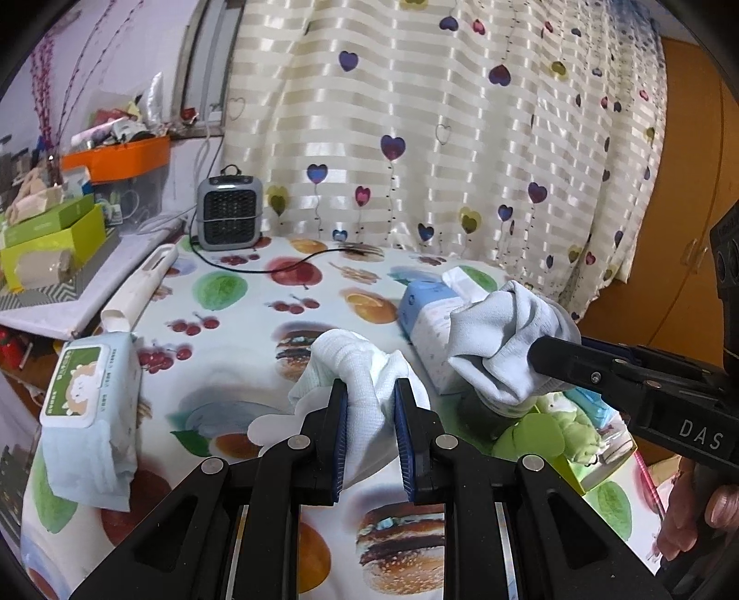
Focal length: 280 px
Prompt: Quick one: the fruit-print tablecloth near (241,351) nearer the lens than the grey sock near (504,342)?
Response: No

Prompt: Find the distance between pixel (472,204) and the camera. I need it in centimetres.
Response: 69.5

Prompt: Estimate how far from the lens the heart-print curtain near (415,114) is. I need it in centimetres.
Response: 53.1

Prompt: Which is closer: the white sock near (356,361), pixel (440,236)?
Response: white sock near (356,361)

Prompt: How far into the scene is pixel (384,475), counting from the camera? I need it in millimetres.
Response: 211

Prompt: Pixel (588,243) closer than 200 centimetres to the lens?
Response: Yes

